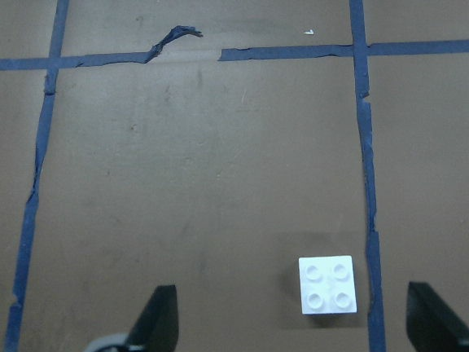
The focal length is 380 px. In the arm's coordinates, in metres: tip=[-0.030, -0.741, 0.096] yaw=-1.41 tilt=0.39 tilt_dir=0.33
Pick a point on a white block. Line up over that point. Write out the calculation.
White block: pixel (326, 276)
Spot straight below the gripper: (291, 282)
Offset right in the image ≈ 0.022 m
Offset up in the image ≈ 0.004 m
Image right, in the arm's axes = (cos(yaw), sin(yaw)) = (cos(-1.41), sin(-1.41)) = (0.160, -0.987)
Image up, in the arm's axes = (-sin(yaw), cos(yaw)) = (0.987, 0.160)
Move = offset right · image right + offset up · image up = 0.022 · (0.160, -0.987) + 0.004 · (0.987, 0.160) = (0.007, -0.021) m
New position = tip + move = (-0.030, -0.741) + (0.007, -0.021) = (-0.023, -0.762) m
Distance to move = √(0.007² + (-0.021)²) = 0.022 m
Lined up before moving (within 0.02 m)? 0.022 ≥ 0.02, so no
